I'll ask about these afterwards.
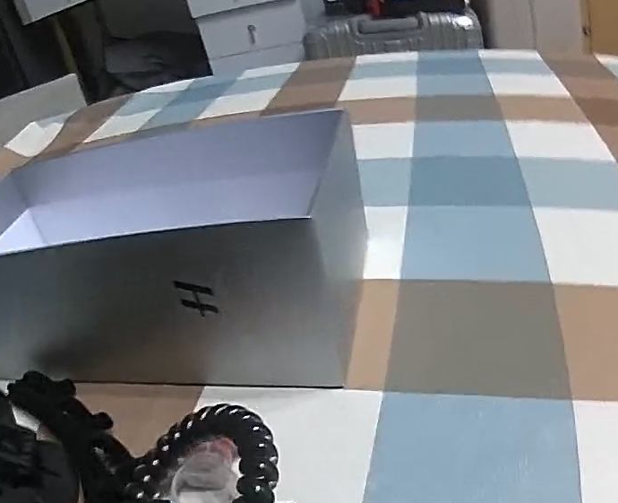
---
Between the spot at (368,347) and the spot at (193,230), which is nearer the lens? Looking at the spot at (193,230) and the spot at (368,347), the camera sits closer to the spot at (193,230).
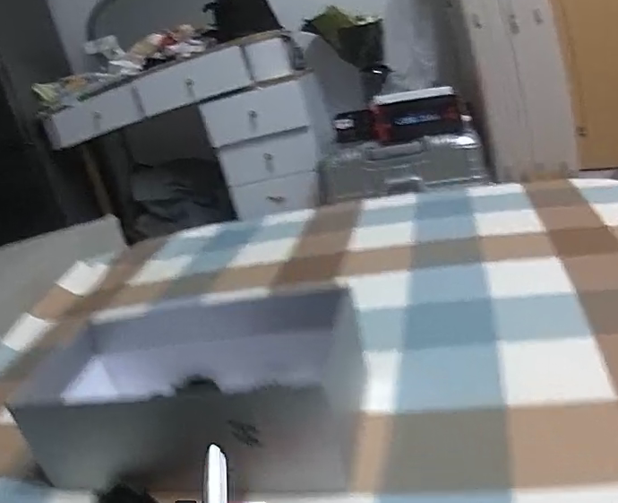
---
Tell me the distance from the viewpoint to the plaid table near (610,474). From the lens, the plaid table near (610,474) is about 21 centimeters away.
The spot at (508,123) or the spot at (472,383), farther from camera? Looking at the spot at (508,123) and the spot at (472,383), the one further back is the spot at (508,123).
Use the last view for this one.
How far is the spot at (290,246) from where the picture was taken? The image puts the spot at (290,246) at a depth of 59 centimeters.
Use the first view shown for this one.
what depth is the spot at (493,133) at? Looking through the camera, the spot at (493,133) is about 35 centimeters away.
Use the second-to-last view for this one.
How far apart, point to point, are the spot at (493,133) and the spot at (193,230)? A straight line from the spot at (493,133) to the spot at (193,230) would be 26 centimeters long.
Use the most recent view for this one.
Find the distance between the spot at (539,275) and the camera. The spot at (539,275) sits 40 centimeters from the camera.
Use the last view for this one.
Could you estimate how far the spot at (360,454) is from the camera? The distance from the camera to the spot at (360,454) is 26 centimeters.
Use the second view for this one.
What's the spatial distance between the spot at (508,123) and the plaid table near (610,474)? A string stretched from the spot at (508,123) to the plaid table near (610,474) would measure 153 centimeters.
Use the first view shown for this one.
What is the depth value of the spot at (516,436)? The camera is separated from the spot at (516,436) by 15 centimeters.
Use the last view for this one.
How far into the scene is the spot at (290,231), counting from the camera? From where the picture was taken, the spot at (290,231) is about 63 centimeters away.
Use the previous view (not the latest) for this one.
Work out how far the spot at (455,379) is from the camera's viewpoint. The camera depth at the spot at (455,379) is 18 centimeters.
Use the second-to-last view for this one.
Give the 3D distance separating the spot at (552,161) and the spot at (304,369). In the real scene, the spot at (552,161) and the spot at (304,369) are separated by 21 centimeters, point to point.
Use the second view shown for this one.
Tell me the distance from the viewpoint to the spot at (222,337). The spot at (222,337) lies at roughly 33 centimeters from the camera.
